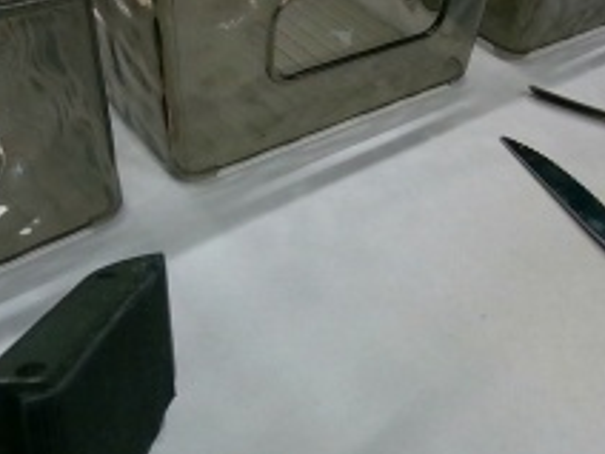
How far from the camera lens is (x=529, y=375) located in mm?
171

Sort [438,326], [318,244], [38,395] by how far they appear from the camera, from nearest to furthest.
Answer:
[38,395]
[438,326]
[318,244]

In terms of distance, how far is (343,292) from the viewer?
7.43 inches

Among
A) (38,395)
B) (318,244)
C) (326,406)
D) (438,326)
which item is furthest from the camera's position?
(318,244)

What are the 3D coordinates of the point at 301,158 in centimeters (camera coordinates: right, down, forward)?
(0.0, -2.6, 23.3)

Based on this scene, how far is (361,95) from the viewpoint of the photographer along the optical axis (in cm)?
24.2

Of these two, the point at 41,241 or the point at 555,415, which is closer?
the point at 555,415

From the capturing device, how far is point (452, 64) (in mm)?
269

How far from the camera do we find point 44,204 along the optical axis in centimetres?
18.1

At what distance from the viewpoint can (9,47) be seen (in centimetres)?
14.8

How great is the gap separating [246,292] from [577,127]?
171mm

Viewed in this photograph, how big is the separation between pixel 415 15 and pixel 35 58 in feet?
0.473

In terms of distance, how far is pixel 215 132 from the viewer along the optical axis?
0.208 m

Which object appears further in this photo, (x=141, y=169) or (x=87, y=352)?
(x=141, y=169)

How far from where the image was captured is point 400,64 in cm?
24.5

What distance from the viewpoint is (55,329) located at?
0.075m

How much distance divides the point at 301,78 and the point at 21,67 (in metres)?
0.093

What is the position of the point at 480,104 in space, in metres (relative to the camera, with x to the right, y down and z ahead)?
(0.079, -0.054, 0.271)

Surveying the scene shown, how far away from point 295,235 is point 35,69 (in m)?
0.090

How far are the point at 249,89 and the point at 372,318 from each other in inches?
3.31

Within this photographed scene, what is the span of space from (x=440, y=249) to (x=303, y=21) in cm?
13.6

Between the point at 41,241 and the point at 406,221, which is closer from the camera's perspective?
the point at 41,241

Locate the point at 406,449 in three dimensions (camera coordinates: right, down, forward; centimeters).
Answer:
(2.6, 5.6, 15.3)
